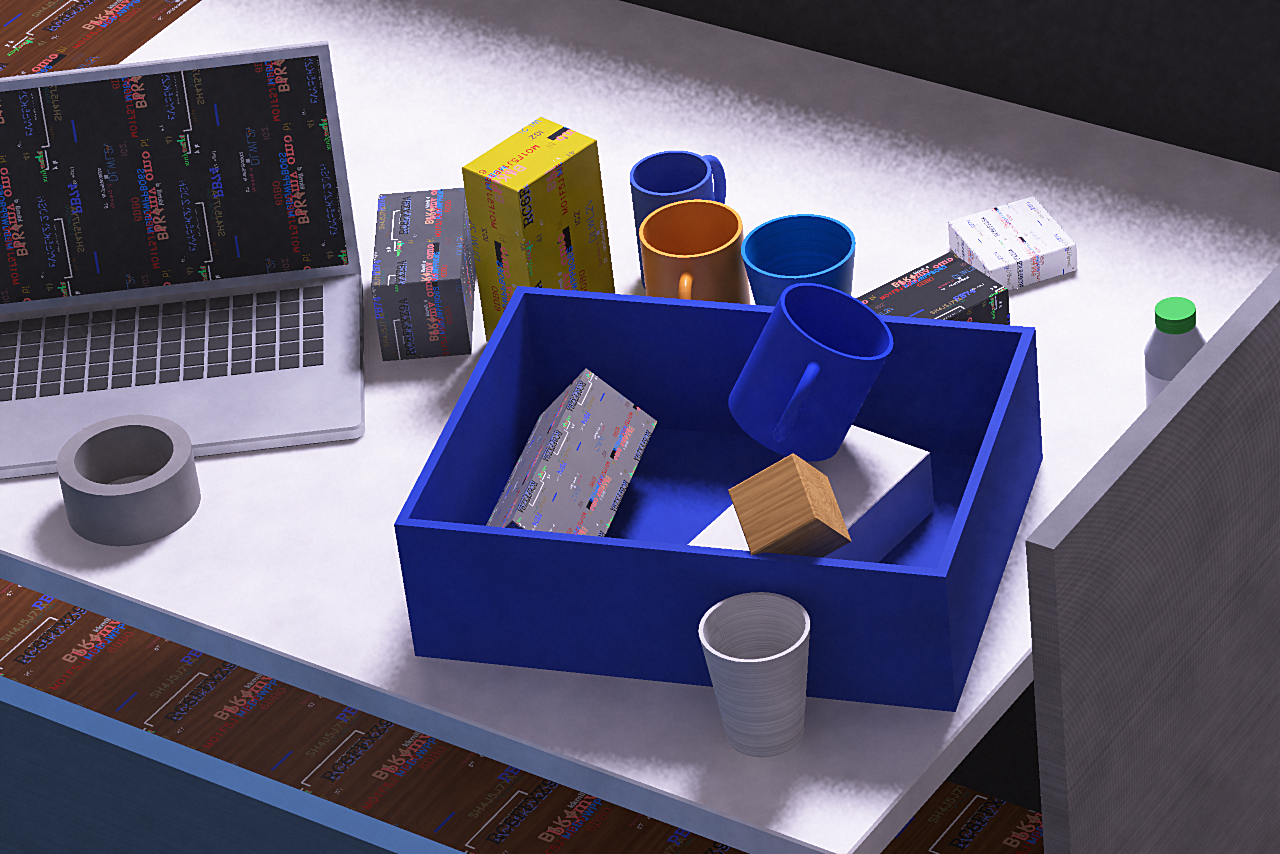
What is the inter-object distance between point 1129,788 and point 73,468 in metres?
0.905

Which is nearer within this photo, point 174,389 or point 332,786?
point 174,389

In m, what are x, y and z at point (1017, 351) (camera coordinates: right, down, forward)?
(0.275, -0.055, 3.327)

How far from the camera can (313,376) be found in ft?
11.742

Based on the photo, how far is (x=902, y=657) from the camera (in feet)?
10.413

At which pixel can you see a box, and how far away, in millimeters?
(1014, 244), 3609 millimeters

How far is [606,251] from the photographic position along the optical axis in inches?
141.33

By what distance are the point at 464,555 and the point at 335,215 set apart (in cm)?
52.5

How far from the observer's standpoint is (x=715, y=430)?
348.0 cm

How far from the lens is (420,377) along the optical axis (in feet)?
11.761

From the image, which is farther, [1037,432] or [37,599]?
[37,599]

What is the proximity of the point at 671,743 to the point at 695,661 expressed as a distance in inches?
2.70

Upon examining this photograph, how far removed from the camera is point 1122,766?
2.960 m

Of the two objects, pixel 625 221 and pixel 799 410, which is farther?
pixel 625 221

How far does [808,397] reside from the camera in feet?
10.795

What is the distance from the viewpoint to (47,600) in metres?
4.714

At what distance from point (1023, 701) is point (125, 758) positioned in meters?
1.466

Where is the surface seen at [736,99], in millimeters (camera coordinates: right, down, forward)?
(82, -278, 3872)
